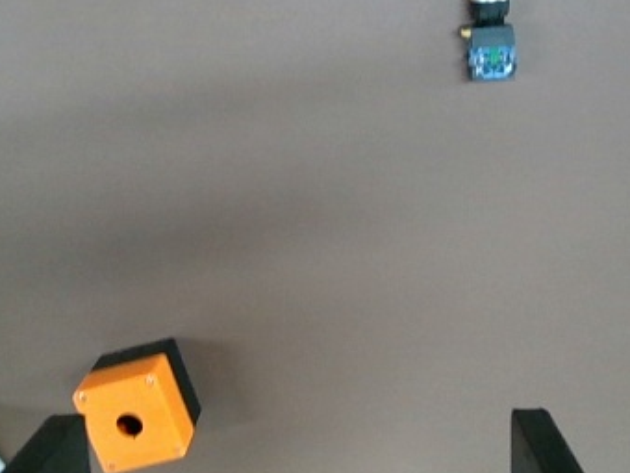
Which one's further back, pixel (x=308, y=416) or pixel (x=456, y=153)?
pixel (x=308, y=416)

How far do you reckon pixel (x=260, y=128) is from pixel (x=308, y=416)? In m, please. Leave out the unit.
0.263

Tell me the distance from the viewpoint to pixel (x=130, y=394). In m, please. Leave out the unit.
0.586

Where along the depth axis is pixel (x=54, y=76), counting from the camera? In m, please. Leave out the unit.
0.571

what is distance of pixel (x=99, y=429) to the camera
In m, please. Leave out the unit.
0.598

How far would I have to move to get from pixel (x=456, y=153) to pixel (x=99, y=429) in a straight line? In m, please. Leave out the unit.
0.362

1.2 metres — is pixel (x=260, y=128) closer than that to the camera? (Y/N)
Y

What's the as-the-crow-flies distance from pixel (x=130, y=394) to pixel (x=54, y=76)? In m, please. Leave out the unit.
0.259

